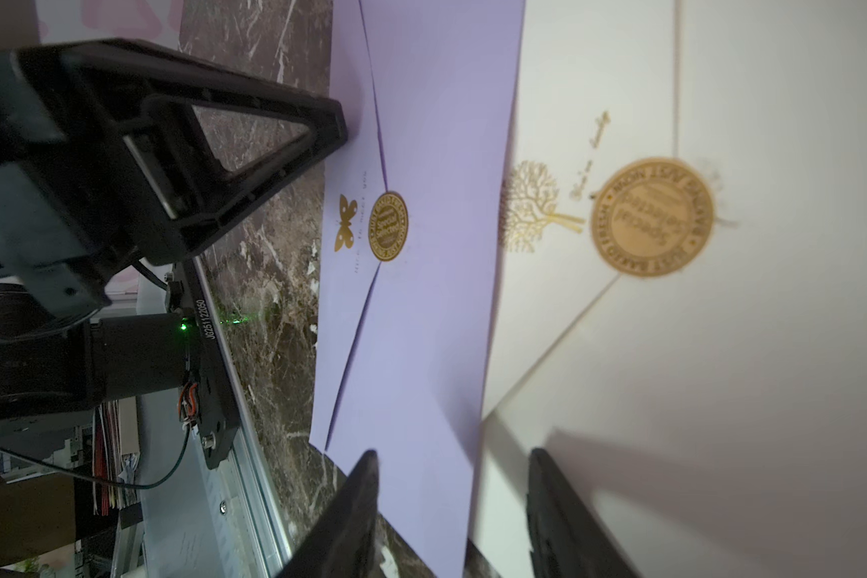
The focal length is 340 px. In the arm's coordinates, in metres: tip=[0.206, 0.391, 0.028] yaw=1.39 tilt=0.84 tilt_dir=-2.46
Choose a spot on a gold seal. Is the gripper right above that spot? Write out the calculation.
Gold seal: pixel (654, 202)
Spot straight below the gripper: (489, 448)
Error right in the image: about 0.049 m
Error up in the image: about 0.066 m
Image right, in the arm's axes = (cos(yaw), sin(yaw)) = (cos(1.39), sin(1.39)) = (0.180, 0.984)
Image up, in the arm's axes = (-sin(yaw), cos(yaw)) = (-0.984, 0.180)
Move = error right * image right + error up * image up = 0.049 * (0.180, 0.984) + 0.066 * (-0.984, 0.180) = (-0.056, 0.060) m
Target = tip + move = (0.206, 0.391) + (-0.056, 0.060) = (0.150, 0.451) m
Distance to move = sqrt((-0.056)^2 + 0.060^2) = 0.082 m
Lined up (within 0.02 m)? 0.082 >= 0.02, so no
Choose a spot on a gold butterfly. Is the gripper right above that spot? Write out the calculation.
Gold butterfly: pixel (343, 240)
Spot straight below the gripper: (489, 448)
Error right in the image: about -0.081 m
Error up in the image: about 0.070 m
Image right, in the arm's axes = (cos(yaw), sin(yaw)) = (cos(1.39), sin(1.39)) = (0.180, 0.984)
Image up, in the arm's axes = (-sin(yaw), cos(yaw)) = (-0.984, 0.180)
Move = error right * image right + error up * image up = -0.081 * (0.180, 0.984) + 0.070 * (-0.984, 0.180) = (-0.083, -0.067) m
Target = tip + move = (0.206, 0.391) + (-0.083, -0.067) = (0.123, 0.324) m
Distance to move = sqrt((-0.083)^2 + (-0.067)^2) = 0.107 m
Lined up (within 0.02 m)? 0.107 >= 0.02, so no
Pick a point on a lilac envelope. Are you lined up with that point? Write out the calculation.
Lilac envelope: pixel (423, 34)
Spot straight below the gripper: (489, 448)
Error right in the image: about -0.024 m
Error up in the image: about 0.135 m
Image right, in the arm's axes = (cos(yaw), sin(yaw)) = (cos(1.39), sin(1.39)) = (0.180, 0.984)
Image up, in the arm's axes = (-sin(yaw), cos(yaw)) = (-0.984, 0.180)
Move = error right * image right + error up * image up = -0.024 * (0.180, 0.984) + 0.135 * (-0.984, 0.180) = (-0.137, 0.001) m
Target = tip + move = (0.206, 0.391) + (-0.137, 0.001) = (0.069, 0.392) m
Distance to move = sqrt((-0.137)^2 + 0.001^2) = 0.137 m
Lined up (within 0.02 m)? 0.137 >= 0.02, so no
